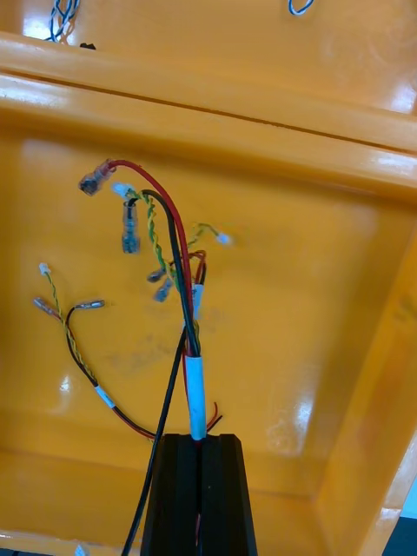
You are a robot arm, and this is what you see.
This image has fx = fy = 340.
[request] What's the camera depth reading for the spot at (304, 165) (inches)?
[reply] 6.5 inches
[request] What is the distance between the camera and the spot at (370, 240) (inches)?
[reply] 9.4 inches
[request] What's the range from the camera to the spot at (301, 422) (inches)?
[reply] 11.1 inches
